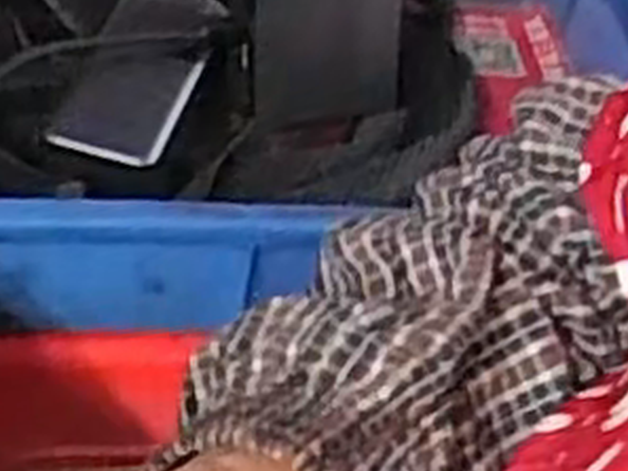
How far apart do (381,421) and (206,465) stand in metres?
0.042

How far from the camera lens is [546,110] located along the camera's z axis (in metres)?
0.404

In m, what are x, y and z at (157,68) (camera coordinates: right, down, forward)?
(-0.072, -0.077, 0.637)

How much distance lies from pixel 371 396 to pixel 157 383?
0.306 m

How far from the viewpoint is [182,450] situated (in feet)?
0.947

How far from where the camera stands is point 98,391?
0.590 metres

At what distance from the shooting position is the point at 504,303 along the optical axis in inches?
13.97

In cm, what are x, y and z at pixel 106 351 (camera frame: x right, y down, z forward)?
(-8.7, 4.9, 58.0)

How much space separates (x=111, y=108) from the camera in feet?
2.034

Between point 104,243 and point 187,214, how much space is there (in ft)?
0.117

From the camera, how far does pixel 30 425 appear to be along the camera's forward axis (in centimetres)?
59.2

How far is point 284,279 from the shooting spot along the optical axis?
0.556 meters

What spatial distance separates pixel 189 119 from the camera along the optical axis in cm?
63.0

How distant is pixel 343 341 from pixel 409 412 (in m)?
0.022

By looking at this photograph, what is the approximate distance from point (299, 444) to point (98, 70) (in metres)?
0.381

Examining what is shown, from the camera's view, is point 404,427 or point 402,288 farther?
point 402,288

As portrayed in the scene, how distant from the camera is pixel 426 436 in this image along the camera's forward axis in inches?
11.93

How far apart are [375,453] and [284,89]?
0.389 m

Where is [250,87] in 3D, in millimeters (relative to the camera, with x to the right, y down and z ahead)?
(-30, -70, 653)
